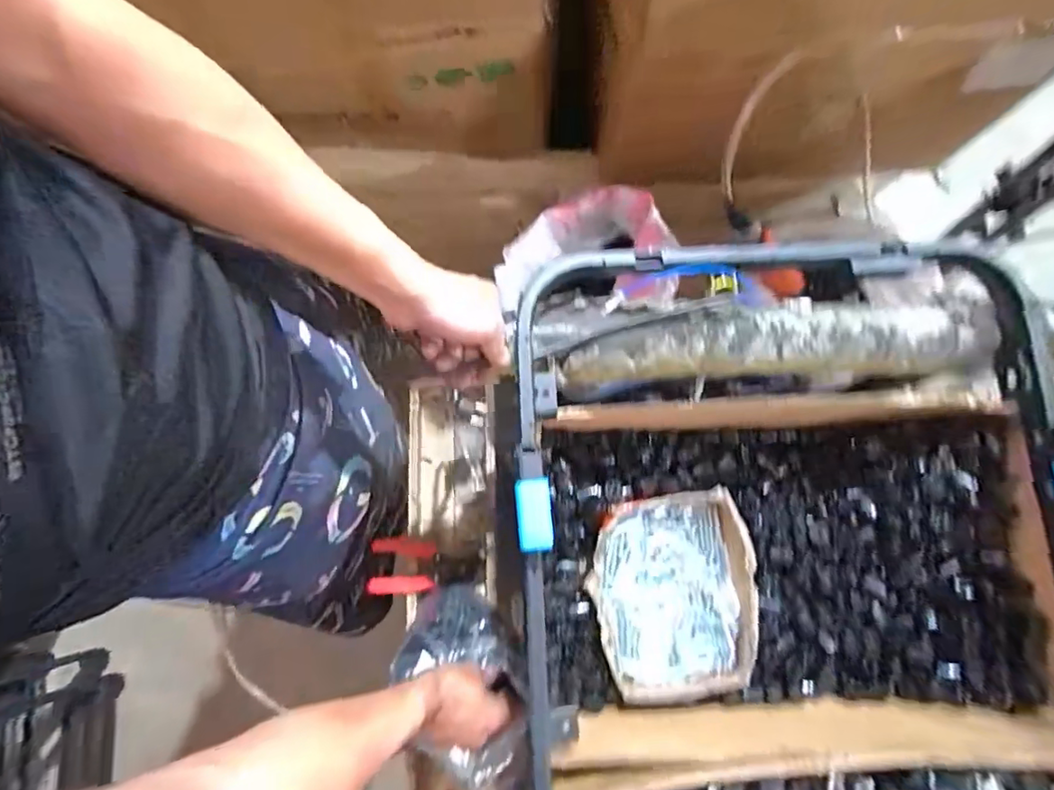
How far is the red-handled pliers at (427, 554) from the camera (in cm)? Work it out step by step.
Opposite edges: (366, 589), (475, 569)
Actual size parallel to the image plane ≈ 15.3 cm
Apparent size = sqrt((475 - 366)^2 + (589 - 569)^2) = 111 px
Focal length ≈ 560 px
Depth = focal length * actual size / apparent size = 560 * 15.3 / 111 = 77.2 cm
